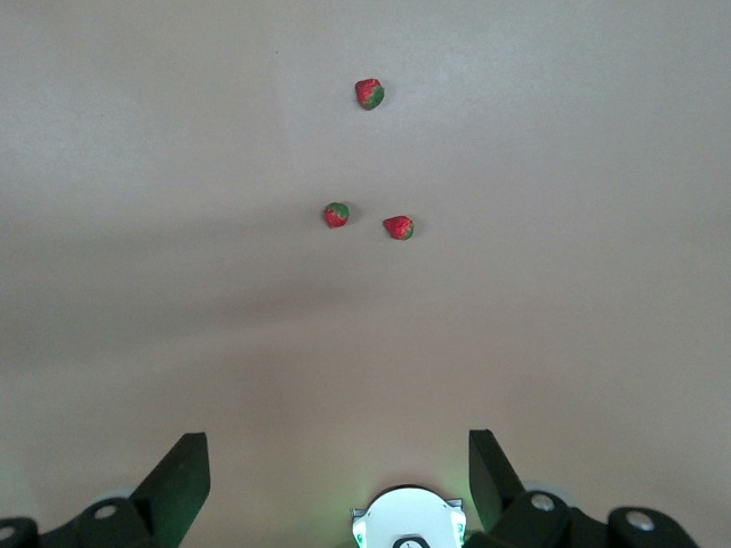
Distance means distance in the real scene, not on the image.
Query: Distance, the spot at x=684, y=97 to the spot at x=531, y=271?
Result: They're about 28.3 cm apart.
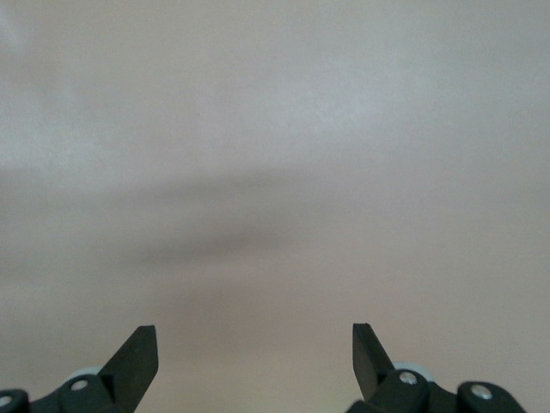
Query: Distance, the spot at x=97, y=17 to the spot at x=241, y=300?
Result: They're about 54.3 cm apart.
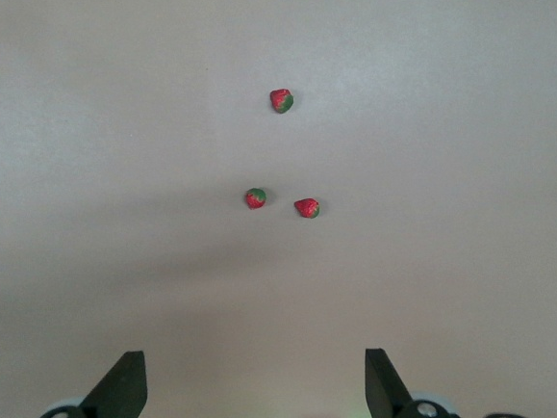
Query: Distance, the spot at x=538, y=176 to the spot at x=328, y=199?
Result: They're about 34.2 cm apart.
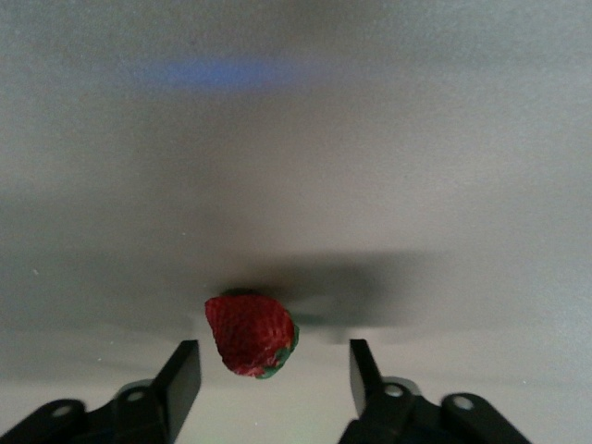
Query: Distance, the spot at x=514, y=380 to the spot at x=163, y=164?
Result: They're about 20.5 cm apart.
